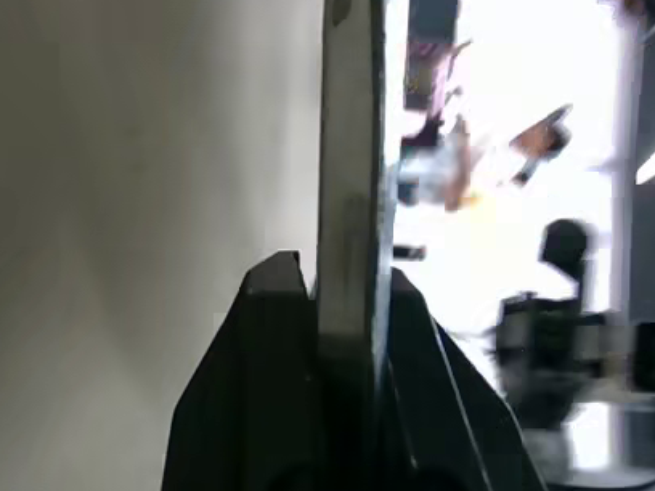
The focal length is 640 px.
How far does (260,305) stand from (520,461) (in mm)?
32

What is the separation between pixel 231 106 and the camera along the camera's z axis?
0.648 ft

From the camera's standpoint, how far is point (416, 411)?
6.3cm

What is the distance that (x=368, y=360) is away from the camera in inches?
2.54

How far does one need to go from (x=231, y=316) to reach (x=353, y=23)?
0.037m

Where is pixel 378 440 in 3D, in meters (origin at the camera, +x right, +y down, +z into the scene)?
(0.005, 0.020, 0.066)

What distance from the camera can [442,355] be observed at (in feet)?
0.231

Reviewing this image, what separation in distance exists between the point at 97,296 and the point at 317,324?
0.077 metres

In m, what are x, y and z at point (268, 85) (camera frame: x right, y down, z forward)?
(-0.022, -0.059, 0.232)

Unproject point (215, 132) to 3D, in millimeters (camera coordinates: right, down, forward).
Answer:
(-34, -34, 188)

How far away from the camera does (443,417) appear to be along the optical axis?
0.063 metres

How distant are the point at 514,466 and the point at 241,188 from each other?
0.533ft

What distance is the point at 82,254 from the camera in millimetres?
126

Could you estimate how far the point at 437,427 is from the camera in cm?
6.2

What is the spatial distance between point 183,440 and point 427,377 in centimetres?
2.6

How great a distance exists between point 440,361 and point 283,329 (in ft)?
0.057

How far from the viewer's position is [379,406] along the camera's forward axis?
0.066 metres

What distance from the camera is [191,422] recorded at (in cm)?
6.3
